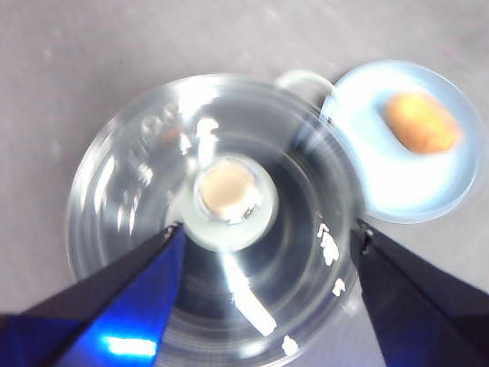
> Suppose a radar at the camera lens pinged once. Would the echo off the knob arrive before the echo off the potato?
yes
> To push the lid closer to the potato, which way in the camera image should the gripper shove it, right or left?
right
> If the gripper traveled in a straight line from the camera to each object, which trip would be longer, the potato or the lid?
the potato
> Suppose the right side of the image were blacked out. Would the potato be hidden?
yes
